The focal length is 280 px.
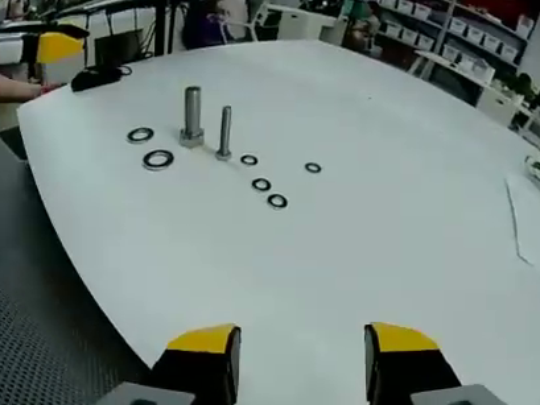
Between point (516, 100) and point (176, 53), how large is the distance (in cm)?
346.1

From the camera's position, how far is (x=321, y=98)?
0.496 metres

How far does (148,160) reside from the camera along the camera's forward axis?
0.934 feet

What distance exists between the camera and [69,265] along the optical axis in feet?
0.589

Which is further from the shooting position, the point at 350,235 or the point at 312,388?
the point at 350,235

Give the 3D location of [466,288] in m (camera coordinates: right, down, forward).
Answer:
(0.187, 0.083, 0.208)

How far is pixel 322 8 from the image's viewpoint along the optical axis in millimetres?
4038

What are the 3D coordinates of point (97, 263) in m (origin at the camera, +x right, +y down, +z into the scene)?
(-0.136, 0.047, 0.184)

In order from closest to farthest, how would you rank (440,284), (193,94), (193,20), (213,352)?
(213,352) < (440,284) < (193,94) < (193,20)

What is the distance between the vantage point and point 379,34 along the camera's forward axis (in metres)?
4.719

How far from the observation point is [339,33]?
376.9 centimetres

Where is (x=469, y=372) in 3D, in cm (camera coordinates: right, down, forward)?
(15.4, 13.6, 14.5)

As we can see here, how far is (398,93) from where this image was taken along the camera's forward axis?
25.70 inches

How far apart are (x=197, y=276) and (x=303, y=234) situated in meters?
0.096

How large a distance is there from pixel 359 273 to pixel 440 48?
5819 mm

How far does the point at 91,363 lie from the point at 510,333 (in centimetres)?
34.7

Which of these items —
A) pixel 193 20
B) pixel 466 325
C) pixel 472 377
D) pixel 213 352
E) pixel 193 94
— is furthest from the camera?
pixel 193 20

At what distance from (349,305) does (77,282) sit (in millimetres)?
209

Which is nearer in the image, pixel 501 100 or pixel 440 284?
pixel 440 284

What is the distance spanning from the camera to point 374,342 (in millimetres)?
88

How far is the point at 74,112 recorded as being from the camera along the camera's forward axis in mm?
356

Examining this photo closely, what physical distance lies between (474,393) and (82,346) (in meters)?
0.205

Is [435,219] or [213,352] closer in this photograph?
[213,352]
